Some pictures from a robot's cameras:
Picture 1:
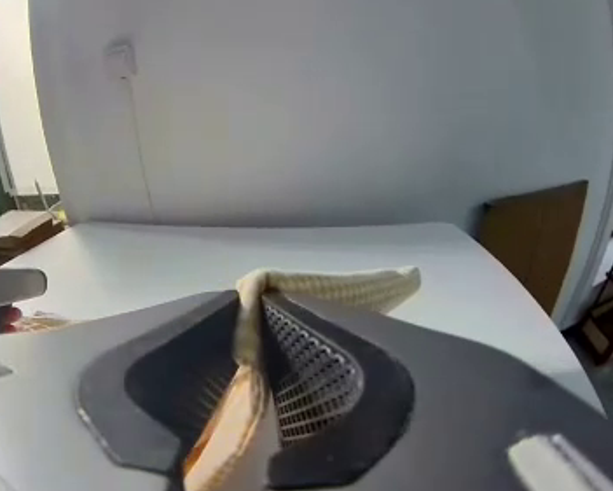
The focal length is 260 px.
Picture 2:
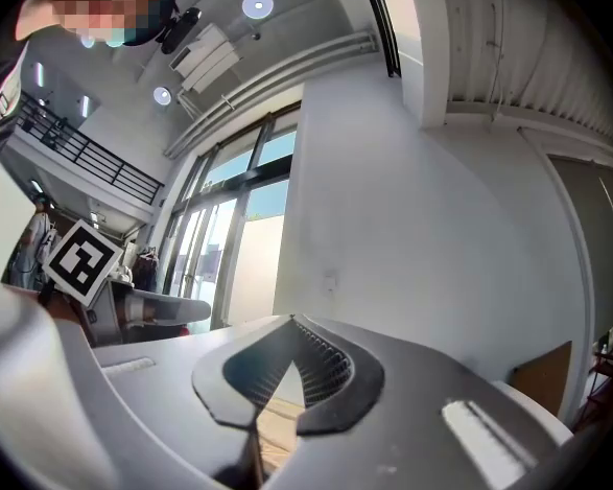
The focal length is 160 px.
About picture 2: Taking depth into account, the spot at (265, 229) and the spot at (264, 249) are 23.3 cm apart.
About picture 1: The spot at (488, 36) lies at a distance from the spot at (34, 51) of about 146.9 cm.
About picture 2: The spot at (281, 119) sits 251.8 cm from the camera.
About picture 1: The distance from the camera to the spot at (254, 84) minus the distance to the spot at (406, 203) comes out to -20.7 cm.
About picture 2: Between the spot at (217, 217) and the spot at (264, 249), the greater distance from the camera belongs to the spot at (217, 217).
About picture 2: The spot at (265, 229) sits 168.5 cm from the camera.
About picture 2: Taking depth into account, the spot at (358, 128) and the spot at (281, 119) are 214.9 cm apart.
